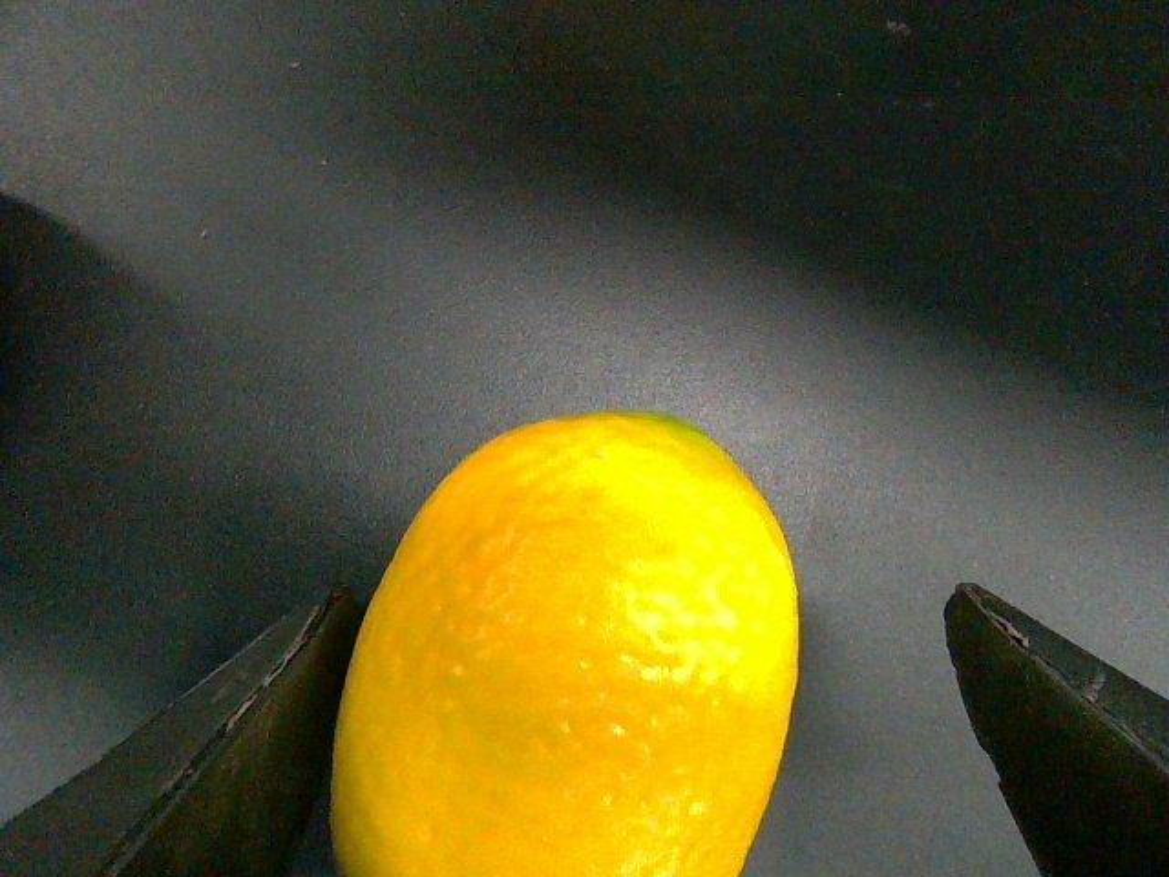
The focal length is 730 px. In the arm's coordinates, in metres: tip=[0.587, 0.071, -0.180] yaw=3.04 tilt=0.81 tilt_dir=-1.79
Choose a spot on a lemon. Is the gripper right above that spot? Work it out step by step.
Lemon: pixel (568, 658)
Where the gripper would land: (641, 610)
Gap right in the image ≈ -0.012 m
Gap up in the image ≈ -0.006 m
Image right, in the arm's axes = (cos(yaw), sin(yaw)) = (cos(3.04), sin(3.04)) = (-0.995, 0.101)
Image up, in the arm's axes = (-sin(yaw), cos(yaw)) = (-0.101, -0.995)
Move = gap right · image right + gap up · image up = -0.012 · (-0.995, 0.101) + (-0.006) · (-0.101, -0.995) = (0.013, 0.005) m
New position = tip + move = (0.587, 0.071) + (0.013, 0.005) = (0.600, 0.076) m
Length of the move = √(0.013² + 0.005²) = 0.014 m
Lined up (within 0.02 m)? 0.014 < 0.02, so yes
